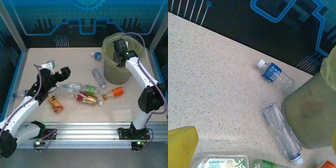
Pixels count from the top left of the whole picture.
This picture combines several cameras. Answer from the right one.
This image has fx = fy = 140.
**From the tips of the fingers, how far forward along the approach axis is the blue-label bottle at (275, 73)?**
About 39.6 cm.

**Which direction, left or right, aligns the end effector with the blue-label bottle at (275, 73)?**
Right.

